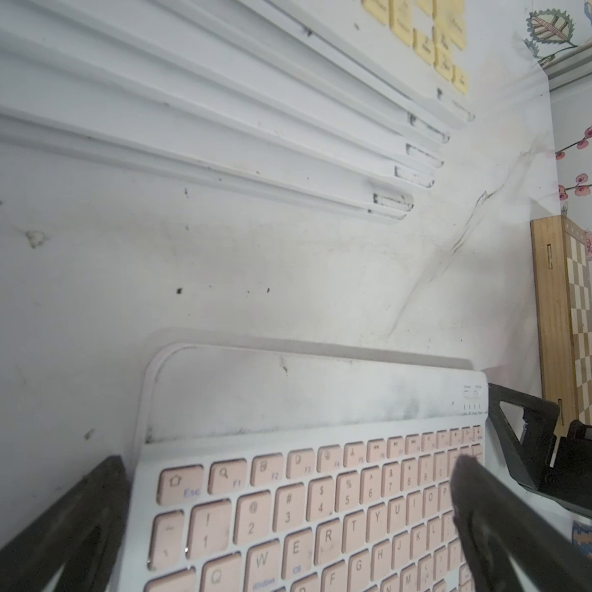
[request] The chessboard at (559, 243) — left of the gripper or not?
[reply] no
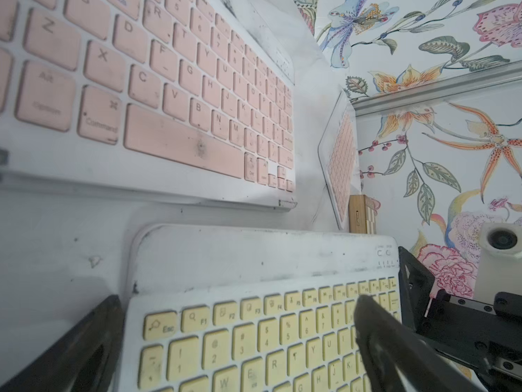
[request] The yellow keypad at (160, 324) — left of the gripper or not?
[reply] yes
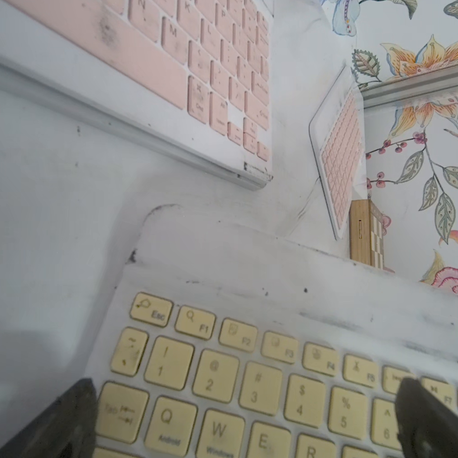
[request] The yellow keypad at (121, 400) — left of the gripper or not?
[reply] yes
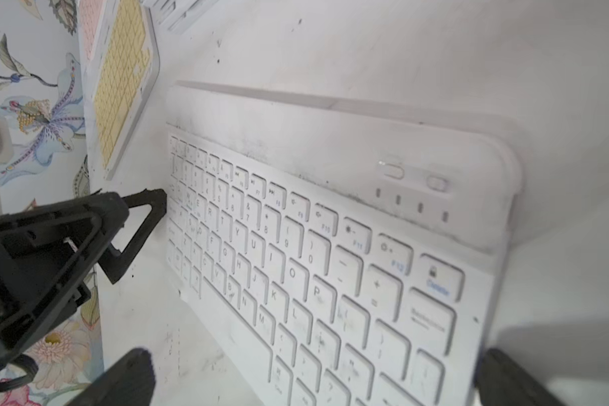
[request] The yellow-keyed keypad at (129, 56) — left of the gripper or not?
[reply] yes
